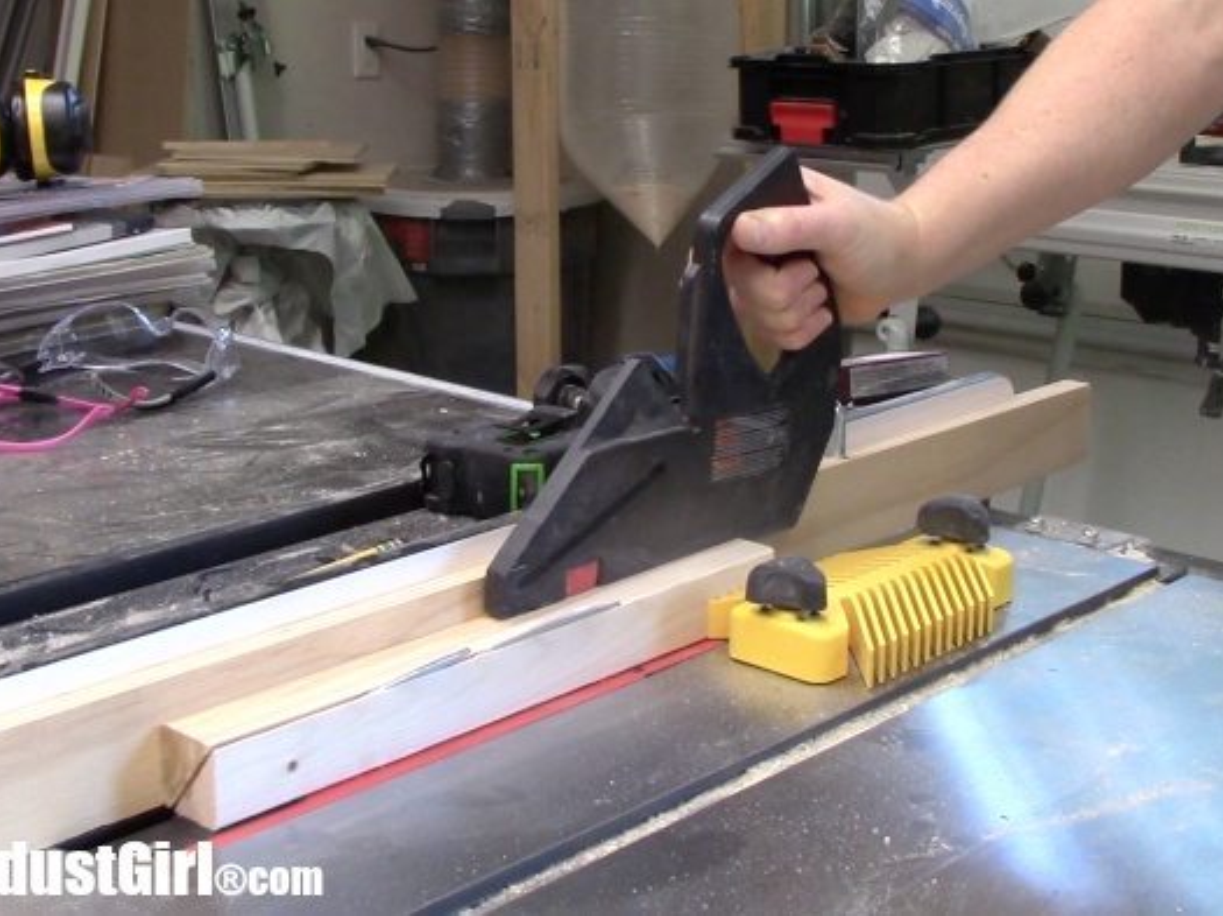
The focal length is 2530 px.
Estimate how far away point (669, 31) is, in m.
3.247
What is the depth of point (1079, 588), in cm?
169.1
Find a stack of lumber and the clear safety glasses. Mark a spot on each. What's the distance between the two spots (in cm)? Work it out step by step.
Stack of lumber: pixel (276, 168), depth ≈ 310.4 cm
Clear safety glasses: pixel (140, 350), depth ≈ 216.7 cm
Gap across the image ≈ 26.3 cm
Depth gap = 310.4 - 216.7 = 93.7 cm
Distance = sqrt(gap across the image^2 + depth gap^2) = sqrt(26.3^2 + 93.7^2) = 97.3 cm
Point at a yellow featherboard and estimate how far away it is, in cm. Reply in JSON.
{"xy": [874, 611], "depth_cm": 159.8}
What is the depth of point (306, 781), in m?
1.482
